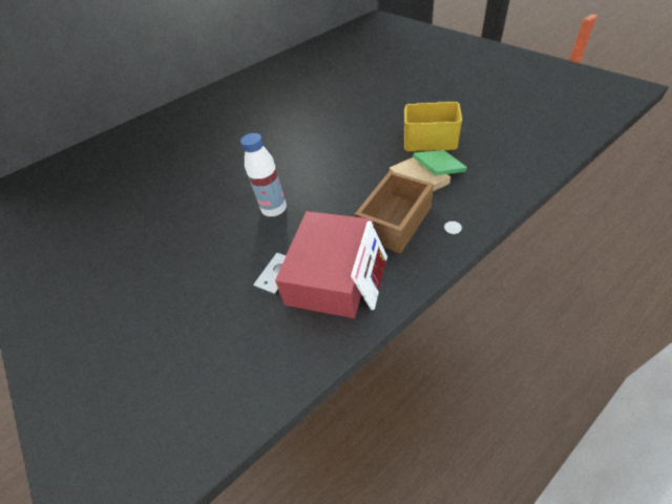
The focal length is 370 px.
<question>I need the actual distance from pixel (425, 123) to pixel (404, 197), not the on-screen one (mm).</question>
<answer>approx. 152 mm</answer>
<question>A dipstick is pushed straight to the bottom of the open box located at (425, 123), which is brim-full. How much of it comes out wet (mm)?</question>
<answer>approx. 55 mm</answer>
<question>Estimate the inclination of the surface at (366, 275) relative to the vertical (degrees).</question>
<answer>approx. 17°</answer>
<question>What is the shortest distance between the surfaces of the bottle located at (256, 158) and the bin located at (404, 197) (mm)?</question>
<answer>approx. 143 mm</answer>
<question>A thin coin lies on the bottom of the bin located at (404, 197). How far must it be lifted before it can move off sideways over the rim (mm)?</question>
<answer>approx. 43 mm</answer>
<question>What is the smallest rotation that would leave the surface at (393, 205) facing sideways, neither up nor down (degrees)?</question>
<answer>approx. 89°</answer>
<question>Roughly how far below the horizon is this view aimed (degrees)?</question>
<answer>approx. 50°</answer>
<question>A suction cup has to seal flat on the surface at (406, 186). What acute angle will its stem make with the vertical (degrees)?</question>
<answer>approx. 90°</answer>
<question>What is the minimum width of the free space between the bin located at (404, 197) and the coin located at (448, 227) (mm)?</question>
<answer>approx. 35 mm</answer>
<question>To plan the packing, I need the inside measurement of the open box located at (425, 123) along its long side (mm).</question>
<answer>approx. 93 mm</answer>
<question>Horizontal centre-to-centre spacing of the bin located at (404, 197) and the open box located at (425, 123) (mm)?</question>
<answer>approx. 229 mm</answer>
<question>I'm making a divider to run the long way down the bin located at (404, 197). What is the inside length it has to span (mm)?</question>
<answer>approx. 96 mm</answer>
